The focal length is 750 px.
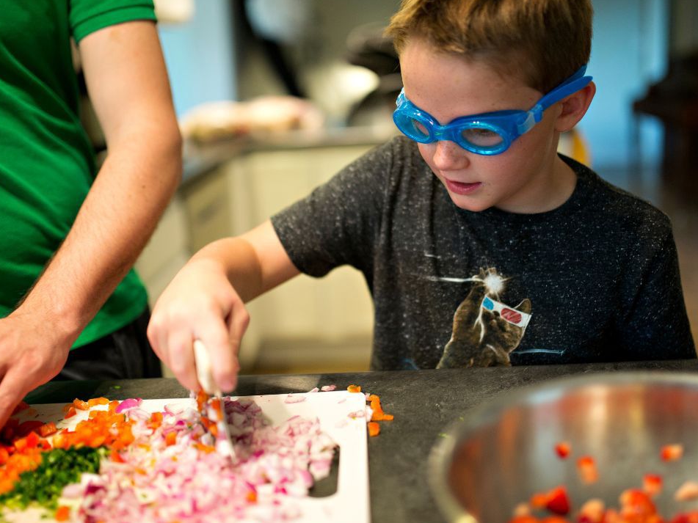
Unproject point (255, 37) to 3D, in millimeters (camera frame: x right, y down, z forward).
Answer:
(-692, -1668, 5576)

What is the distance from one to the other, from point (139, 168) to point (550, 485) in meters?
0.70

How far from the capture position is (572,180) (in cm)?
108

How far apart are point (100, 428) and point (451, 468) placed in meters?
0.44

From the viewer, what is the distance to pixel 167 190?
1.09m

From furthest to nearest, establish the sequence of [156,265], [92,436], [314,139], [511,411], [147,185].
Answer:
[314,139] → [156,265] → [147,185] → [92,436] → [511,411]

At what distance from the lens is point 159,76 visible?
1125 millimetres

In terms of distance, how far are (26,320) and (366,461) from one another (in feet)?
1.40

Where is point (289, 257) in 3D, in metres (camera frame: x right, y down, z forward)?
(-0.09, -0.01, 1.16)

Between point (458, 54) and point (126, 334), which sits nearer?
point (458, 54)

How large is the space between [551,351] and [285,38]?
16.4 feet

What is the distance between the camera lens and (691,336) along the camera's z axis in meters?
1.07

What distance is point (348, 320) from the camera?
332cm

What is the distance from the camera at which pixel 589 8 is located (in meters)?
0.94

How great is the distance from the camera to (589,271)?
105 centimetres

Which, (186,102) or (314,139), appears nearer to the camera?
(314,139)

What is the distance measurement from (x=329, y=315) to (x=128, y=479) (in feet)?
8.47

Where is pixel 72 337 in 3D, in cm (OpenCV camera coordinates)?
(-33, 9, 91)

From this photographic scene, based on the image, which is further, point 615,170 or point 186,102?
point 615,170

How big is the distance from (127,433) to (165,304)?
5.9 inches

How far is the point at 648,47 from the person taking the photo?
855cm

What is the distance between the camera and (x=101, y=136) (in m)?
2.38

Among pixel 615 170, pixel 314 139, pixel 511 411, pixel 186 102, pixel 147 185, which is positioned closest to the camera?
pixel 511 411
